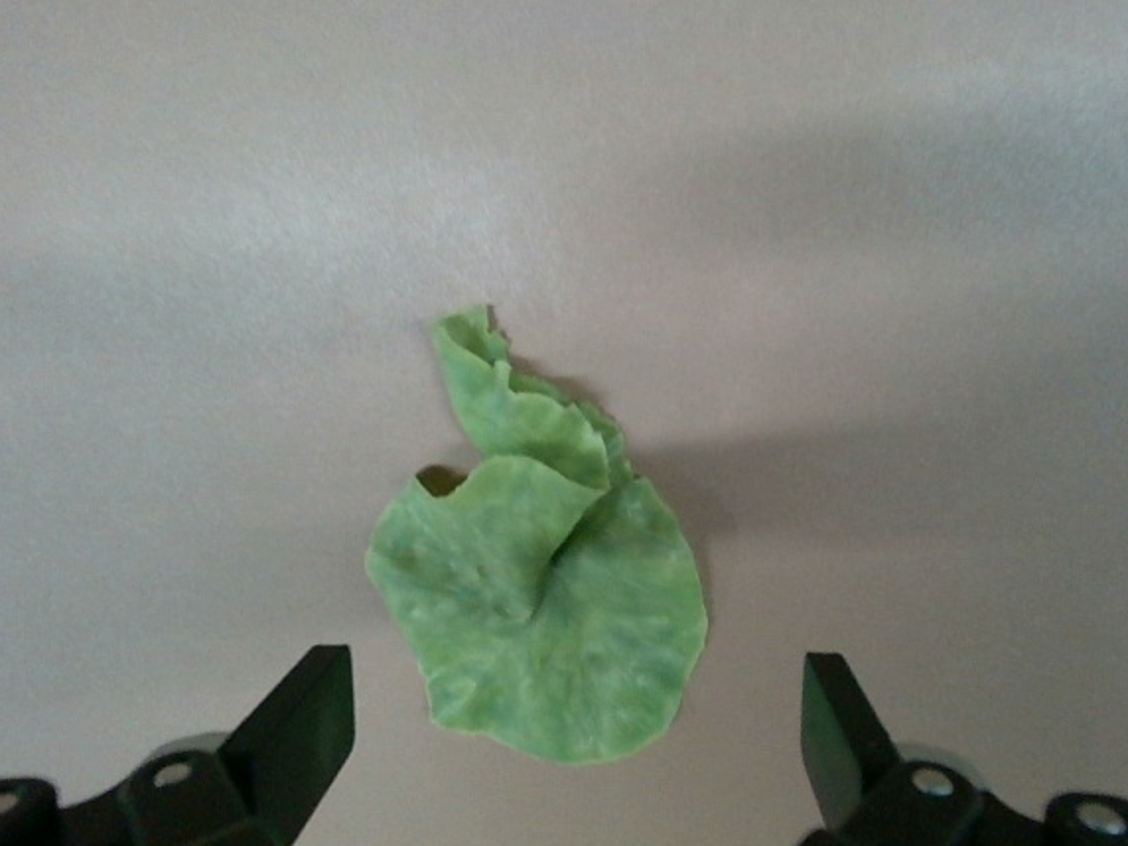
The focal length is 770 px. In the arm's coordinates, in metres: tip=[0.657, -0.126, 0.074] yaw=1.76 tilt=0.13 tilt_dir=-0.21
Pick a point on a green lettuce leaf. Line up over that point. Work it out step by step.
Green lettuce leaf: at (539, 584)
Spot straight below the gripper: (605, 555)
Gap right in the picture ≈ -0.021 m
Gap up in the picture ≈ -0.010 m
Picture right, in the arm's axes = (cos(yaw), sin(yaw)) = (cos(1.76), sin(1.76)) = (-0.188, 0.982)
Picture up, in the arm's axes = (-sin(yaw), cos(yaw)) = (-0.982, -0.188)
Move = gap right × picture right + gap up × picture up = -0.021 × (-0.188, 0.982) + (-0.010) × (-0.982, -0.188) = (0.014, -0.019) m
Target = tip + move = (0.657, -0.126) + (0.014, -0.019) = (0.671, -0.145) m
Distance to move = √(0.014² + (-0.019)²) = 0.024 m
Lined up before moving (within 0.02 m)? 0.024 ≥ 0.02, so no
